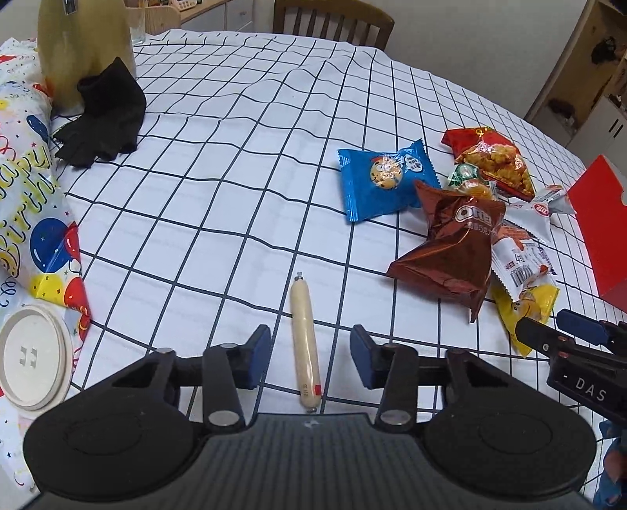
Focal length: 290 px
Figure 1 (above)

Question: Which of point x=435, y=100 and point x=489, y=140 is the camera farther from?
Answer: Point x=435, y=100

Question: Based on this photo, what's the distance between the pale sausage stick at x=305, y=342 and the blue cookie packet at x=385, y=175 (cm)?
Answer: 14.0 centimeters

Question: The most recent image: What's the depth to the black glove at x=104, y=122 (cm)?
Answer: 24.4 centimeters

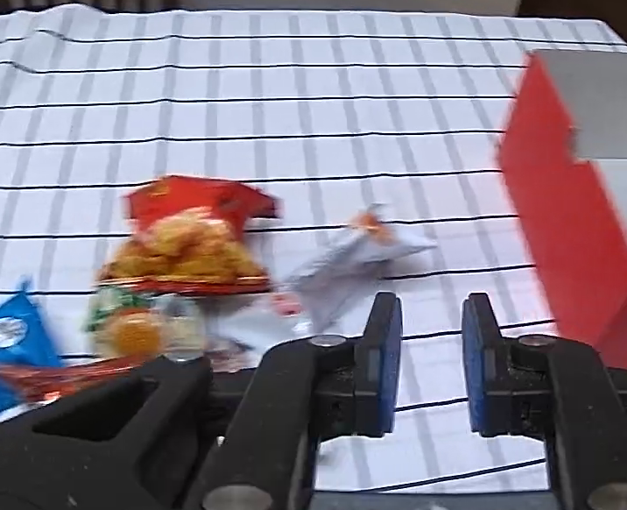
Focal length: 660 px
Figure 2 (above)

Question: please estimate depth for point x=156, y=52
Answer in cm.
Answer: 57.4 centimeters

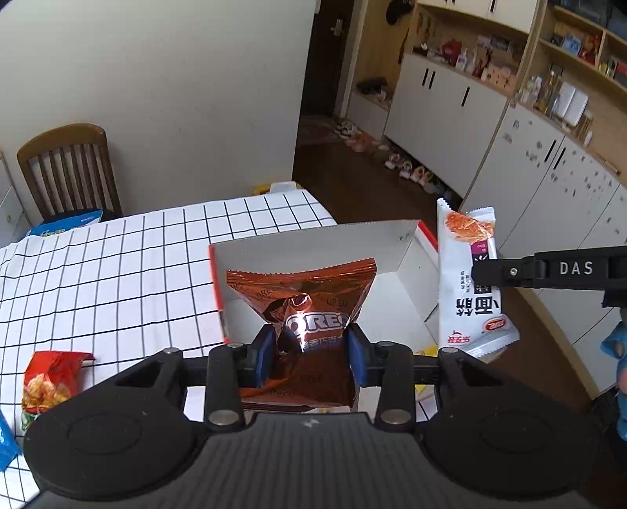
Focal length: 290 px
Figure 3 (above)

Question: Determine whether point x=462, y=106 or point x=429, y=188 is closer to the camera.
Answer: Point x=462, y=106

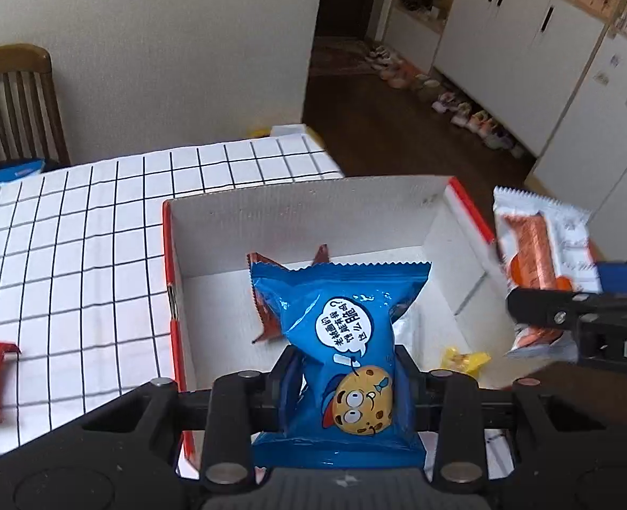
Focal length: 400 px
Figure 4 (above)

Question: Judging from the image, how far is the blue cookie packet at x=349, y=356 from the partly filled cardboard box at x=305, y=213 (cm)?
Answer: 26.3 centimeters

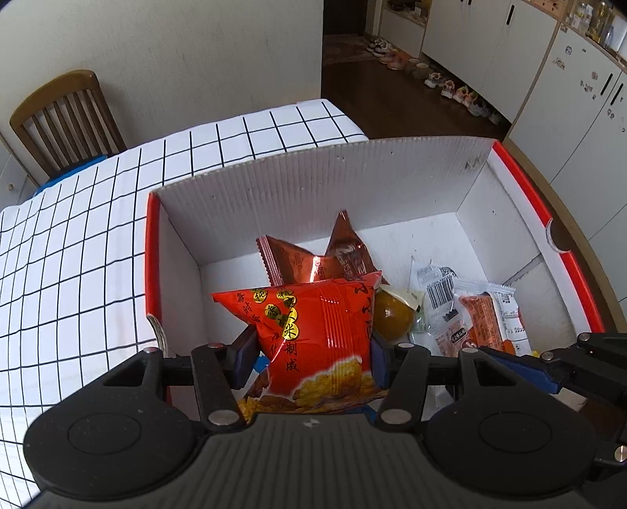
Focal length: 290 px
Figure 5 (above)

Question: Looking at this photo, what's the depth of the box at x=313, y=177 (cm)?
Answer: 20.4 centimeters

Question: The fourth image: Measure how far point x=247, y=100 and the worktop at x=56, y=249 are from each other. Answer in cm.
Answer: 98.2 centimeters

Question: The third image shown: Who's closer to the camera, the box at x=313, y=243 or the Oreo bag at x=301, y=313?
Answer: The Oreo bag

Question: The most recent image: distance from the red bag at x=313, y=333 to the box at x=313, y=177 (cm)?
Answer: 12.2 centimeters

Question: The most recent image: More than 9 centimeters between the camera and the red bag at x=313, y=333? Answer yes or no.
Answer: Yes

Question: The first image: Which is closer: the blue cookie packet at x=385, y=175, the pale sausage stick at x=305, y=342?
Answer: The pale sausage stick

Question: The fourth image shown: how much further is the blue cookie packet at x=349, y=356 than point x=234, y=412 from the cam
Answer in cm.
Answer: 4.1 centimeters

